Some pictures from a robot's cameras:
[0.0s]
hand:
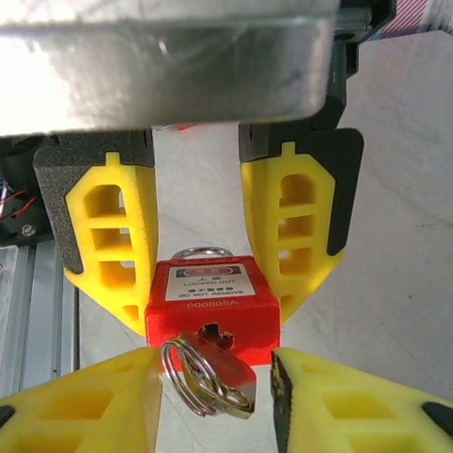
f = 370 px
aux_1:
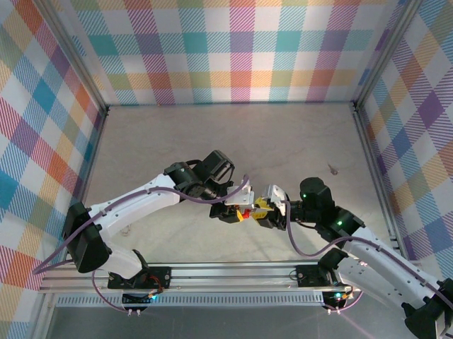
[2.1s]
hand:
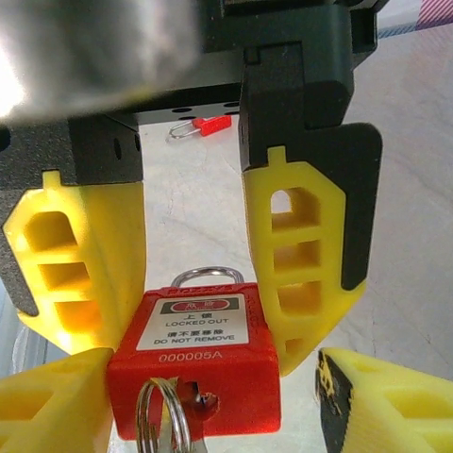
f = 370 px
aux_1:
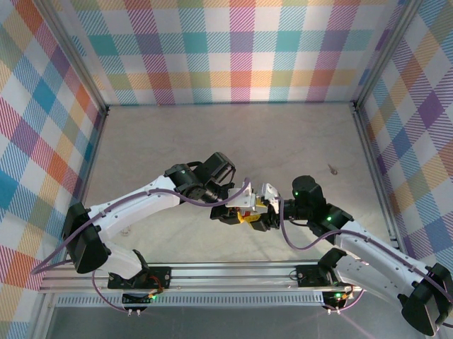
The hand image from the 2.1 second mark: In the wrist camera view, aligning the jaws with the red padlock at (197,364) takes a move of 0.4 cm left and 1.1 cm up.
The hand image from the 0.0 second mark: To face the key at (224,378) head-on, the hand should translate 0.2 cm right and 0.5 cm down.
